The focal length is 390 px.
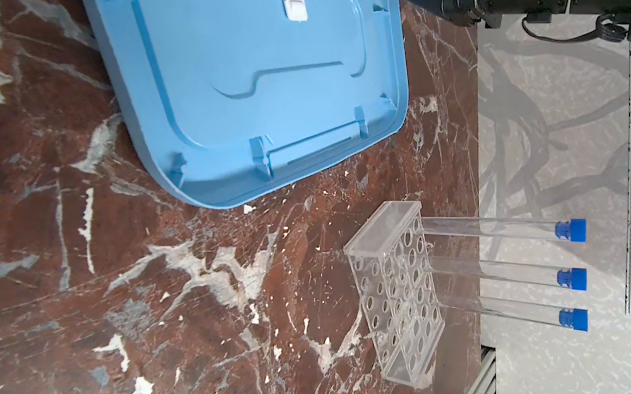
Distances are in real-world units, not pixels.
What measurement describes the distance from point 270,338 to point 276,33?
0.172 m

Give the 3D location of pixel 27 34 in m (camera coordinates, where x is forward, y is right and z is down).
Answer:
(0.161, -0.099, -0.054)

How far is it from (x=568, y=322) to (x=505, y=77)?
0.450 metres

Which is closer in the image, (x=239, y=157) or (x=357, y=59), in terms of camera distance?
(x=239, y=157)

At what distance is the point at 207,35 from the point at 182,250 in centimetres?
10.0

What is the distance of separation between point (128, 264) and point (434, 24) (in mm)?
395

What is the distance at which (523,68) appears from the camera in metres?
0.594

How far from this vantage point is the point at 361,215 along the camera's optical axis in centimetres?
32.5

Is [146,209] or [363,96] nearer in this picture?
[146,209]

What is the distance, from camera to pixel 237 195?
21.7 centimetres

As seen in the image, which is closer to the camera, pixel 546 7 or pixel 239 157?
pixel 239 157

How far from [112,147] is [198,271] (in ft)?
0.219

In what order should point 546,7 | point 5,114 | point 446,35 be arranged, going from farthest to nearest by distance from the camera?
point 446,35 > point 546,7 > point 5,114

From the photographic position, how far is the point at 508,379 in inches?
25.26

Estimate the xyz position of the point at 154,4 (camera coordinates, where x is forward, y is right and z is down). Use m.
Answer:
(0.190, -0.068, -0.079)

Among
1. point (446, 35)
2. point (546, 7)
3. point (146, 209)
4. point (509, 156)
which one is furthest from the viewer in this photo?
point (509, 156)

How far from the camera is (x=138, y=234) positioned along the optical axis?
190mm

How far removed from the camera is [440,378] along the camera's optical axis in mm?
462

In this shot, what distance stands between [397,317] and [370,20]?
230 mm

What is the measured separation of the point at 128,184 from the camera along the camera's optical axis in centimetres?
18.7

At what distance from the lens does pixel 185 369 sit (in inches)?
8.14

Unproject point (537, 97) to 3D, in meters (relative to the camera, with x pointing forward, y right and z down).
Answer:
(0.582, 0.357, -0.150)

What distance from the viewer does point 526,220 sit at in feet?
1.979
